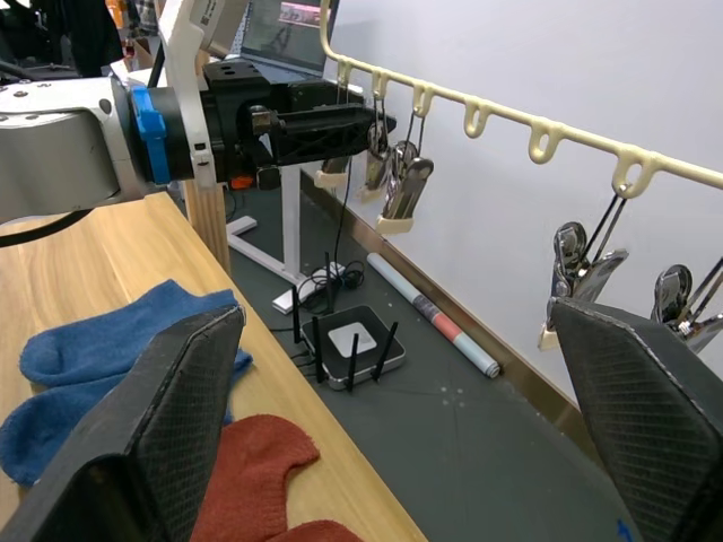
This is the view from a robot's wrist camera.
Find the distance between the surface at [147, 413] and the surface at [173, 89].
19.8 centimetres
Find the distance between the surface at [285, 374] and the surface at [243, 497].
10.7 centimetres
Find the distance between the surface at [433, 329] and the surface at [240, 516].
110.4 centimetres
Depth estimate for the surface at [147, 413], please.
6.1 centimetres
